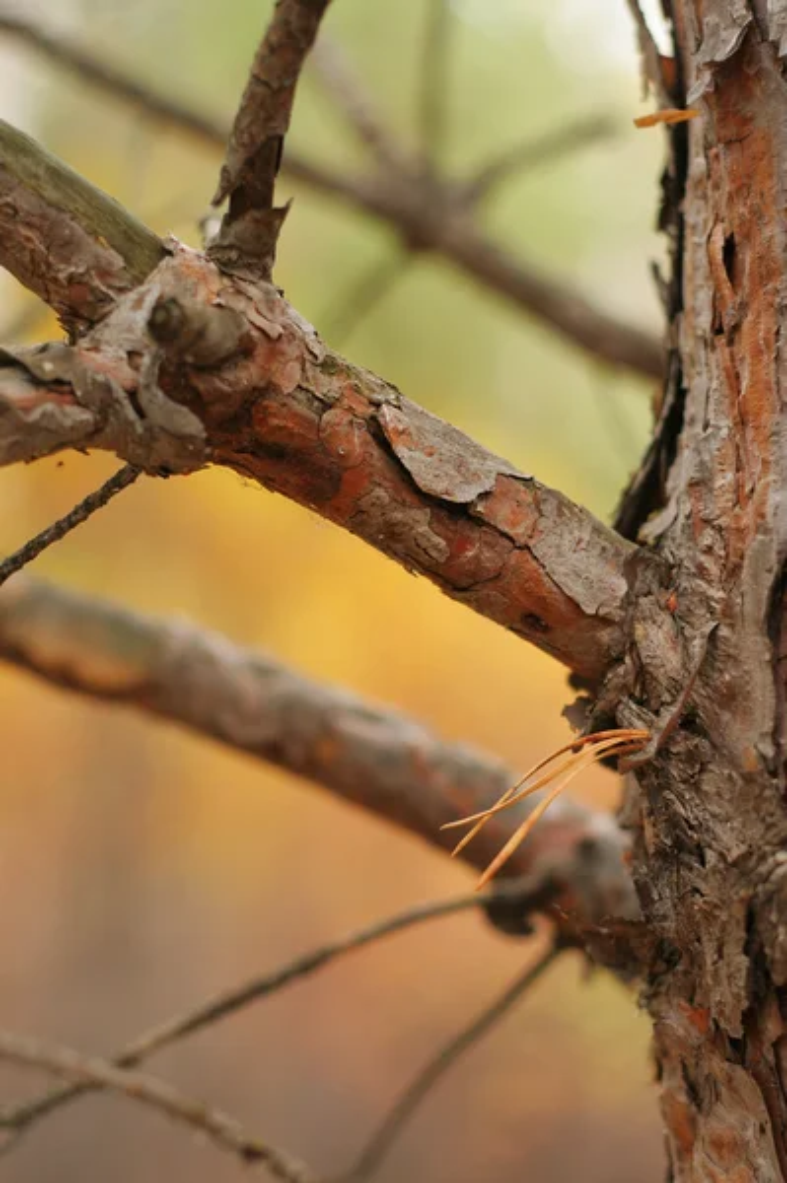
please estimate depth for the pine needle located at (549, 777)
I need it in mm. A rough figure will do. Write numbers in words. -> three hundred seventy-six millimetres
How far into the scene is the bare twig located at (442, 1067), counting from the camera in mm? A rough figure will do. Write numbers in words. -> five hundred sixty-four millimetres
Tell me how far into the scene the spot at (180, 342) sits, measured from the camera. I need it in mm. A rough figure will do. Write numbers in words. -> three hundred forty-two millimetres
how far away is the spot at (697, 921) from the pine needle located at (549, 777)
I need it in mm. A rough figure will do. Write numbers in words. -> forty-six millimetres
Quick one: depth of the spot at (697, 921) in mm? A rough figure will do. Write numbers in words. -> three hundred seventy-five millimetres
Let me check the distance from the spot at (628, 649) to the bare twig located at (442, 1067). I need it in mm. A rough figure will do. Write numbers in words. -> two hundred thirty millimetres
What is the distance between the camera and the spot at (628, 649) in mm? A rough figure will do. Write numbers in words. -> three hundred eighty-nine millimetres
